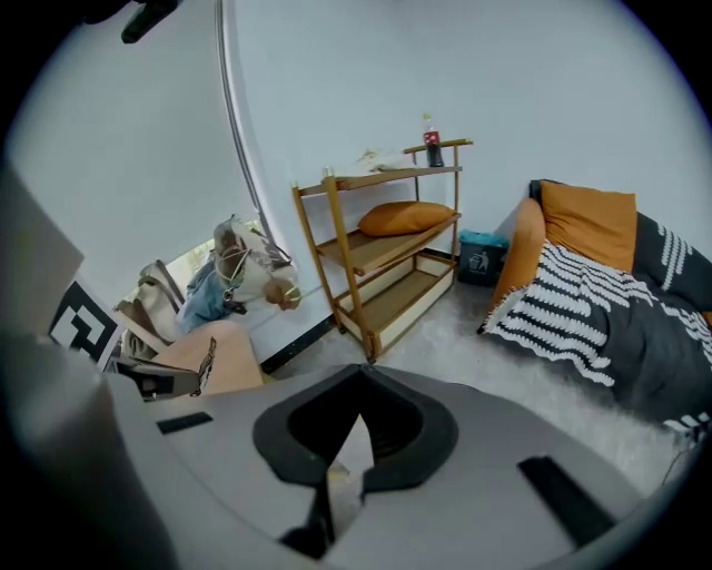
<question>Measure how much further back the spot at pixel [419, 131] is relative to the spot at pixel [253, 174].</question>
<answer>24.0 centimetres</answer>
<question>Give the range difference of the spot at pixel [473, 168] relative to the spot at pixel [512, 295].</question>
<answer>36.4 centimetres</answer>
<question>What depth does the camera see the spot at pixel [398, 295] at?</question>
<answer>95.4 centimetres</answer>
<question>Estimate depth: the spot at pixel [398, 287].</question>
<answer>100.7 centimetres</answer>
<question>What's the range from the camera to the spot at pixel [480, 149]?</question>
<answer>69.6 centimetres</answer>
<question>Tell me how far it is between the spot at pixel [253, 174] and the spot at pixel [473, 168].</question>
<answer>116.8 centimetres</answer>
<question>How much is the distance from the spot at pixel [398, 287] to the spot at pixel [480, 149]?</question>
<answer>97.4 centimetres</answer>
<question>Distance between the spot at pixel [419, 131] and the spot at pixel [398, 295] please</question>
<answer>101.2 centimetres</answer>
